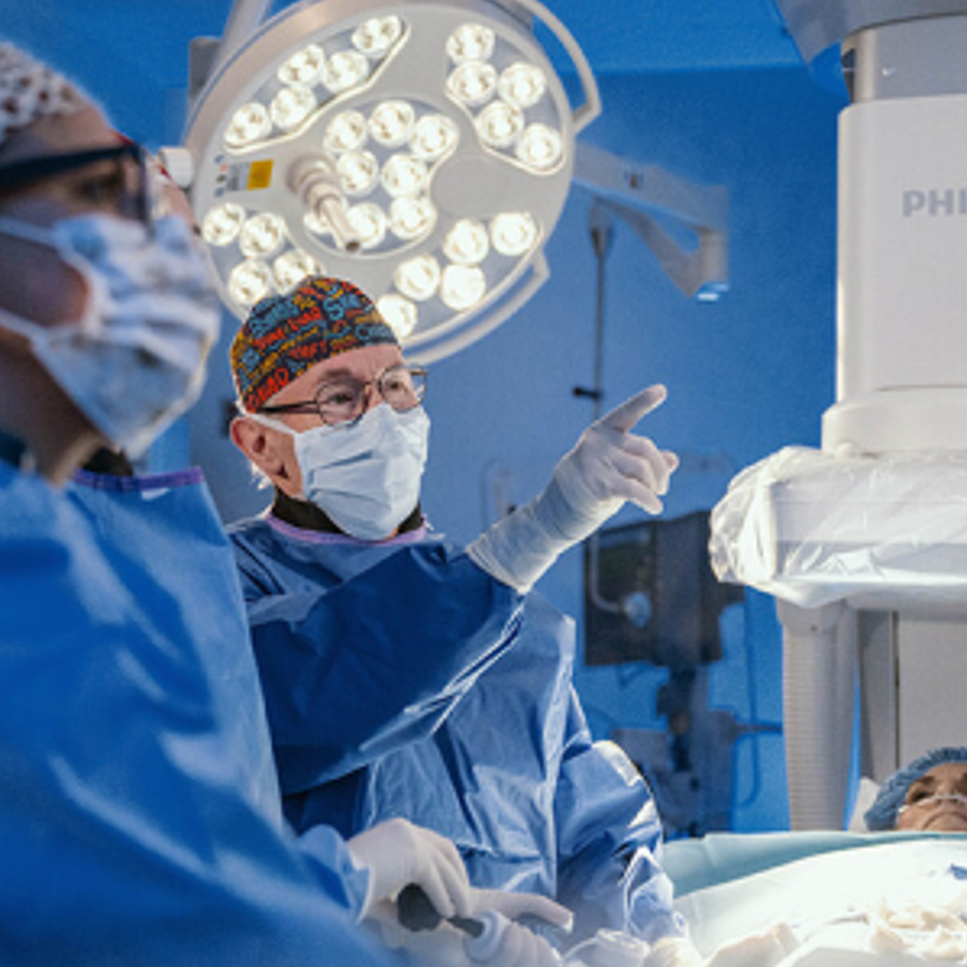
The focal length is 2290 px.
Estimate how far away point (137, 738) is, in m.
1.290
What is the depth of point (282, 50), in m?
1.948
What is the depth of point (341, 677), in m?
1.802
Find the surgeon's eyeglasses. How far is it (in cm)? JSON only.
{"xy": [101, 185], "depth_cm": 131.4}
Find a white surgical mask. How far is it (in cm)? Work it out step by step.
Pixel: (121, 321)
Edges: (66, 221), (173, 422)
Apparent size = √((173 - 66)² + (422 - 221)²) = 228 px
Real size ≈ 13.0 cm
Distance = focal length · real size / apparent size = 2290 · 13.0 / 228 = 130.6 cm
